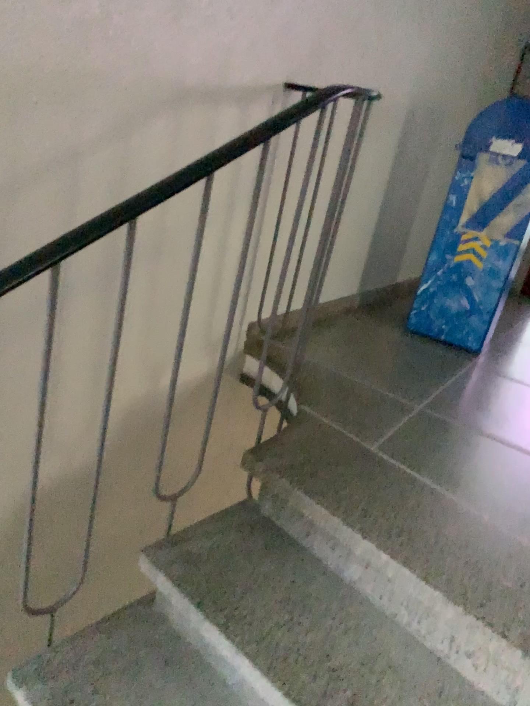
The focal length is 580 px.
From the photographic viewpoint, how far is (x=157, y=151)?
60.9 inches

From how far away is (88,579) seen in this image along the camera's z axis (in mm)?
2008

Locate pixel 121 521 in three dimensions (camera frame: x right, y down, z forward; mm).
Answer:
(-497, 614, 2039)

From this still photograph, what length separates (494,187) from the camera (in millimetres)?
2496

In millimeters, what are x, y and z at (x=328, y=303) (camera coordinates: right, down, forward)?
(307, -200, 2783)

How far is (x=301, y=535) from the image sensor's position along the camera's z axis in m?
1.48

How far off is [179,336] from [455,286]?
1771 mm

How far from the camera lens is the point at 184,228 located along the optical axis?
1738 mm

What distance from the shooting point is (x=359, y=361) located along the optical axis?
7.45 ft

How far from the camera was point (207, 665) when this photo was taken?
4.22 feet

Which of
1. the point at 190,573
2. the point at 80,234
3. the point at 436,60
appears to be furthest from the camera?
the point at 436,60

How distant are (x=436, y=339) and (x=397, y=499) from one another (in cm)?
141

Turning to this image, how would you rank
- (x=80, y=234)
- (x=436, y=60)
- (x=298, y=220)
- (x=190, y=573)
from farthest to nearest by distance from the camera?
(x=436, y=60) > (x=298, y=220) > (x=190, y=573) > (x=80, y=234)

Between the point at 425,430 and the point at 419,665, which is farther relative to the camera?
the point at 425,430

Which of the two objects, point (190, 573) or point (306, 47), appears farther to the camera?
point (306, 47)

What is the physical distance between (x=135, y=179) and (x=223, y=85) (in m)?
0.40

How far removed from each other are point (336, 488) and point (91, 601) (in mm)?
1118

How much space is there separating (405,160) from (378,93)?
0.78 m

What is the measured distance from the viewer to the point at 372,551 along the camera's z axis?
51.2 inches

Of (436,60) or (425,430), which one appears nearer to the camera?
(425,430)

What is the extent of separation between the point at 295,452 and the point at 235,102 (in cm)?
103

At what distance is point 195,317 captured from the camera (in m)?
2.03

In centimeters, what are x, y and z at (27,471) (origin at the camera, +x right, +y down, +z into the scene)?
(-66, 35, 162)
